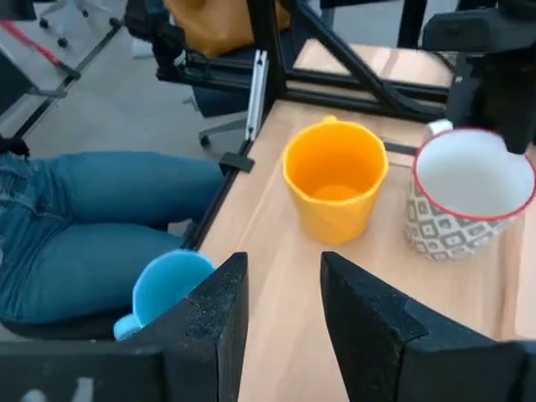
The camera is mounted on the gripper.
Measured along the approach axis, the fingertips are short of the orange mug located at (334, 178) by 0.260 metres.
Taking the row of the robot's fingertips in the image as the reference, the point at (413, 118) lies above it.
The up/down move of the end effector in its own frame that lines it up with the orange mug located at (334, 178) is 0.049 metres down.
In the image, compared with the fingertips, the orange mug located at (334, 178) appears higher.
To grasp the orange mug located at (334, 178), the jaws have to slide right.
